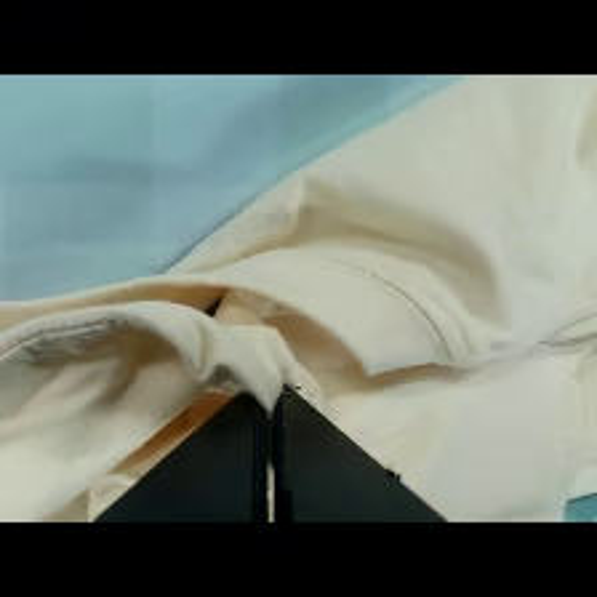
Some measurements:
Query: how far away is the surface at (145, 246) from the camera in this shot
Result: 18.2 cm
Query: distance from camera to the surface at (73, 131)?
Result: 16.9 cm
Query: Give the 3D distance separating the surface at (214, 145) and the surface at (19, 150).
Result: 5.3 cm
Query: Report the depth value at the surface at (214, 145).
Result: 18.5 cm
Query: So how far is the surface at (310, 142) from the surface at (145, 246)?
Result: 6.0 cm
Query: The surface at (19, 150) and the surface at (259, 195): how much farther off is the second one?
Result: 2.9 cm
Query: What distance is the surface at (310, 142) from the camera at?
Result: 19.8 cm
